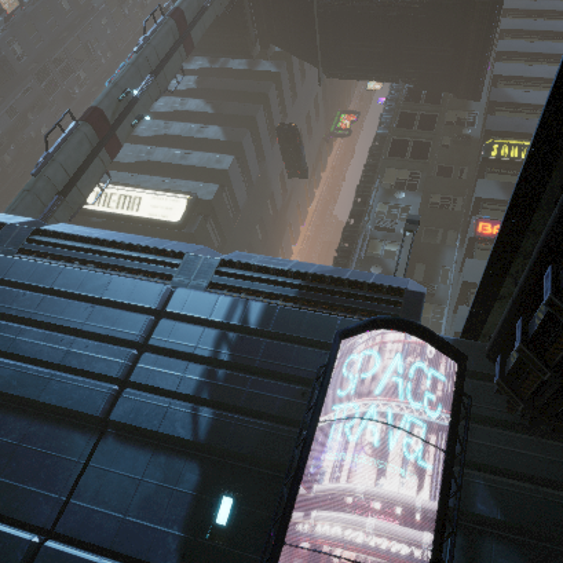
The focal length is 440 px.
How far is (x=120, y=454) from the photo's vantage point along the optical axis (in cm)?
909

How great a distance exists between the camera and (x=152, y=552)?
7796 mm

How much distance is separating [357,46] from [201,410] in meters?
30.4

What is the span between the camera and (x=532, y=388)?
6957 millimetres

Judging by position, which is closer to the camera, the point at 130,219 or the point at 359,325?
the point at 359,325

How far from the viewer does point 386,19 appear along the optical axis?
30.4 metres

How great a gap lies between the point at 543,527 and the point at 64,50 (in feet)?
201

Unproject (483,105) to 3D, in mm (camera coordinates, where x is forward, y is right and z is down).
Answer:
(34323, 15487, -13162)

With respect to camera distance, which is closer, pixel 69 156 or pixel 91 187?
pixel 69 156

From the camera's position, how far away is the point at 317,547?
7.35 meters

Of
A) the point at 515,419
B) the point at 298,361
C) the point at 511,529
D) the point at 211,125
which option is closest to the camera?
the point at 511,529

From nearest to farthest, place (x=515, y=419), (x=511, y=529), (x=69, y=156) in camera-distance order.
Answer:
(x=511, y=529) → (x=515, y=419) → (x=69, y=156)

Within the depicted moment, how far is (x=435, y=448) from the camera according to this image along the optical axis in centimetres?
732

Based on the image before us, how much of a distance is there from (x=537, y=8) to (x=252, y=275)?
123 feet

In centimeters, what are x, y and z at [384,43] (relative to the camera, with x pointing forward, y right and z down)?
(3147, 707, -1565)

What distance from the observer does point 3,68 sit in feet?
162

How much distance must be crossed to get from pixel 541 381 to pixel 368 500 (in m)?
3.79

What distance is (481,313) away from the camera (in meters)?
8.62

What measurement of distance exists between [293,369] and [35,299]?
23.1 feet

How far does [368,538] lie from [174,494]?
385 centimetres

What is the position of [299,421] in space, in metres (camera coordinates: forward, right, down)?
(8.67, 0.37, 2.88)

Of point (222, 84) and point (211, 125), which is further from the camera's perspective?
point (222, 84)

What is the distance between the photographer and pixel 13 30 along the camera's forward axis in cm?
4992
